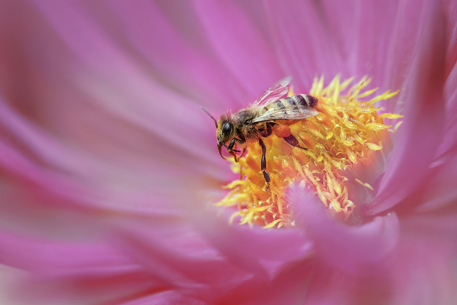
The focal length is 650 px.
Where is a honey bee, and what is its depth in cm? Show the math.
Position in the image: (264, 121)
Edges: (217, 146), (314, 96)
Size in pixels = √((314 - 217)² + (146 - 96)²) = 109 px
Actual size ≈ 1.2 cm
Depth = focal length · actual size / size in pixels = 650 · 1.2 / 109 = 7.2 cm
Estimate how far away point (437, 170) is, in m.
0.058
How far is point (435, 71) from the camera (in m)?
0.053
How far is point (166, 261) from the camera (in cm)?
5.4
